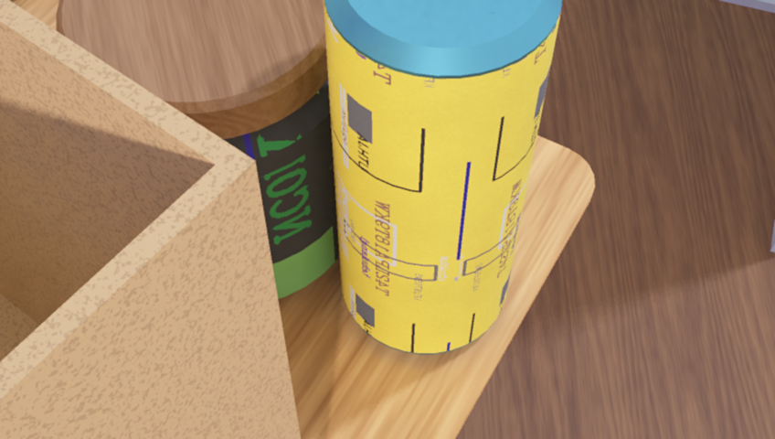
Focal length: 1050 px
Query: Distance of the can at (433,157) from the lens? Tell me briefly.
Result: Depth: 24.0 centimeters.
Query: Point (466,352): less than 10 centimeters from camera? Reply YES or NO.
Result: NO
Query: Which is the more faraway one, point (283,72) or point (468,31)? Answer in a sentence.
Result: It's point (283,72).
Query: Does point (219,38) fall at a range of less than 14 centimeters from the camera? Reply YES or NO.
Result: NO
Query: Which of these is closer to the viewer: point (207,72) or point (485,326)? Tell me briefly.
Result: Point (207,72), I think.
